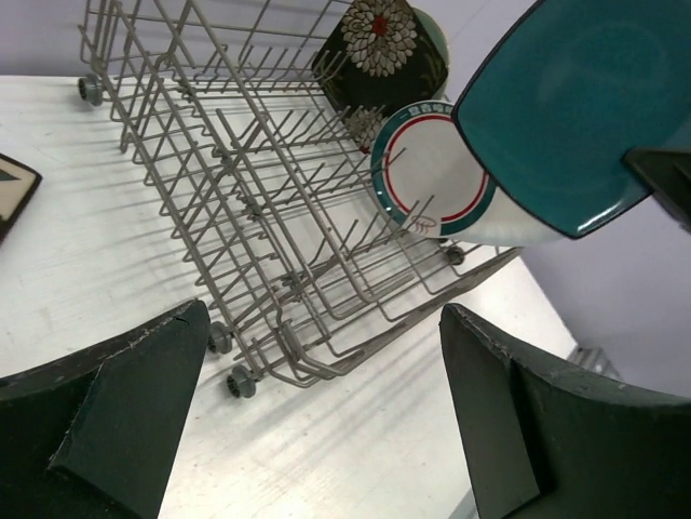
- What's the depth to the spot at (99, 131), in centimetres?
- Its depth is about 50.1 centimetres.
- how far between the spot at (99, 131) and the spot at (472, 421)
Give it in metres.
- Around 0.542 metres, point to point.
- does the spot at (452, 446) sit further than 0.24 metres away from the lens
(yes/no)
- Yes.
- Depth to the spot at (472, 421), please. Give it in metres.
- It's roughly 0.111 metres from the lens.
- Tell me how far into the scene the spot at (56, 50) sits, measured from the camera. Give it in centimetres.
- Close to 48.5 centimetres.
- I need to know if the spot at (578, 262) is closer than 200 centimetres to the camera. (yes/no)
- Yes.
